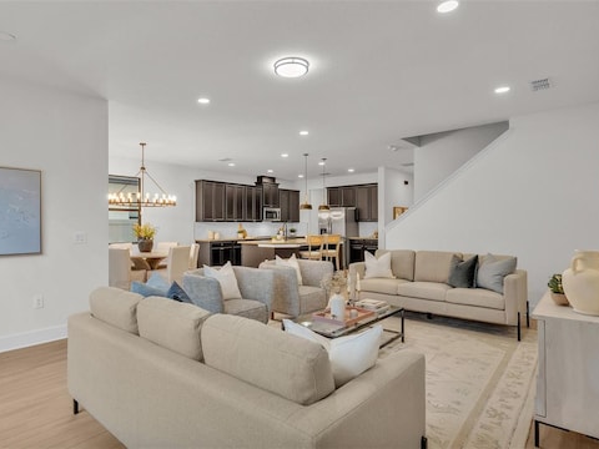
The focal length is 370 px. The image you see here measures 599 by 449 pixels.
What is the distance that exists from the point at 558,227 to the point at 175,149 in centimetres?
586

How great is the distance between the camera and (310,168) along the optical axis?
9.24 meters

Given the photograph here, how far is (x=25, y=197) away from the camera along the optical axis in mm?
3446

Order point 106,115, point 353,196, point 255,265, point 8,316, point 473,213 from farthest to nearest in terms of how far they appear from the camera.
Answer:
point 353,196 → point 255,265 → point 473,213 → point 106,115 → point 8,316

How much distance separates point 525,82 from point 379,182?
17.2 ft

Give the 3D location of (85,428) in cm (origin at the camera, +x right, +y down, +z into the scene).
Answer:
(-128, 121, 212)

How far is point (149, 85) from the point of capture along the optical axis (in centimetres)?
365

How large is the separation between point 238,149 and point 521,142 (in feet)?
14.1

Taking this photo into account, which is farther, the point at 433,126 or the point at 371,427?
the point at 433,126

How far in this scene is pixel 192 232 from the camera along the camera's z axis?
873cm

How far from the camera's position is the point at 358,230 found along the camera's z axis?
10640 mm

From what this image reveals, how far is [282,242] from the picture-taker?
8.22 metres

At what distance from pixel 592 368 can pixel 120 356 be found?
95.8 inches

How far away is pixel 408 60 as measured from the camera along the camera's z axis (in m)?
3.30

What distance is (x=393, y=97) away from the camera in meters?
4.26

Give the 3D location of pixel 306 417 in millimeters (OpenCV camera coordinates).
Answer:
(18, 604, 1179)

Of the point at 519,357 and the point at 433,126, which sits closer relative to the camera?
the point at 519,357

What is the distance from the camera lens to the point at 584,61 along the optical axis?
3510mm

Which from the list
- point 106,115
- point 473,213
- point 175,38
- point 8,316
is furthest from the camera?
point 473,213

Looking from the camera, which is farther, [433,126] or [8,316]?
[433,126]

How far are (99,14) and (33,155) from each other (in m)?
1.87

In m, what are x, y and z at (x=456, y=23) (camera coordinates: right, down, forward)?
(1.09, -1.41, 2.73)

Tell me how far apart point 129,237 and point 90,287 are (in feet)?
12.3
